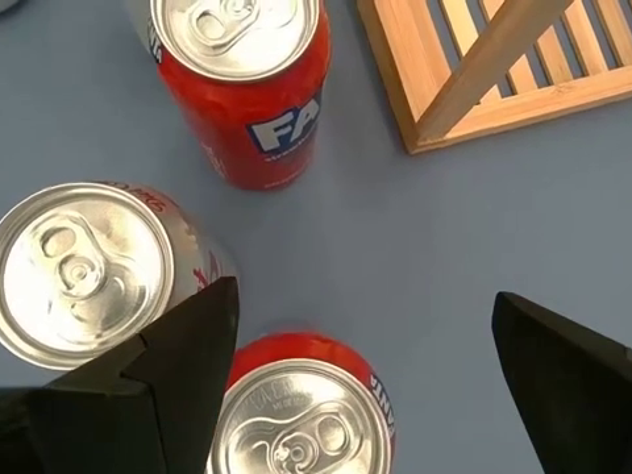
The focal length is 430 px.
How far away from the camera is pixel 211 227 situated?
24.9 cm

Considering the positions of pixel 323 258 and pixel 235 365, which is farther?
pixel 323 258

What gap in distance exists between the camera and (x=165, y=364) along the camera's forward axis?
0.211ft

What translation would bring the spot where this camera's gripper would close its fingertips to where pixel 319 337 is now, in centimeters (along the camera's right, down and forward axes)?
(-1.4, 1.5, 3.5)

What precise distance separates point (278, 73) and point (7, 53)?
216mm

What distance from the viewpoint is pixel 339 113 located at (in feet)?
0.862

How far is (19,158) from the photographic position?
0.818 ft

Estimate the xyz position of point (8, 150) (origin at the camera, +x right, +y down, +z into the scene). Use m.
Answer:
(-0.176, -0.050, 0.250)

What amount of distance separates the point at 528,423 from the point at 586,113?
0.255 metres

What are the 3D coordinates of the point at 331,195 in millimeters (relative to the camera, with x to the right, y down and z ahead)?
(9, -25, 255)

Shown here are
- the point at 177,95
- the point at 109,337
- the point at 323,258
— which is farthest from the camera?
the point at 323,258

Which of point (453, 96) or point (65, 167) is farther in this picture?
point (65, 167)

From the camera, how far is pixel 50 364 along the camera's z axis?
0.398ft

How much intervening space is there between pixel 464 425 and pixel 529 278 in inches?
3.73

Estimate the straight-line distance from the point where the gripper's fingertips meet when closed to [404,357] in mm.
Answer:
147

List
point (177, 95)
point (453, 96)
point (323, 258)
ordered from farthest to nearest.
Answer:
point (323, 258) > point (453, 96) > point (177, 95)

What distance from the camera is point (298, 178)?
0.836 feet

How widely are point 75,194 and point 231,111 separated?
0.056 metres

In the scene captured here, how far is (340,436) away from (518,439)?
0.166 meters

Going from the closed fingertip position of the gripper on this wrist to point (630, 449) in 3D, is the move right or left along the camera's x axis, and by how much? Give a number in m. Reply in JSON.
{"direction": "right", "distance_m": 0.034}

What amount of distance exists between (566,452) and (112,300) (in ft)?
0.385

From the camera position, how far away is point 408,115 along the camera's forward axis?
0.244 m

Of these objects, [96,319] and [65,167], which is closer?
[96,319]

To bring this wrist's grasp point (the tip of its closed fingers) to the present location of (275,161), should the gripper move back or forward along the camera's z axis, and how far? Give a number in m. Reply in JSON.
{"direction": "forward", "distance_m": 0.094}

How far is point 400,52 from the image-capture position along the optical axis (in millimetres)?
244

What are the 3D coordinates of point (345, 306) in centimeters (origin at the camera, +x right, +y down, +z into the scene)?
(1.7, 4.0, 24.5)

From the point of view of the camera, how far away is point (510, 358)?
95 millimetres
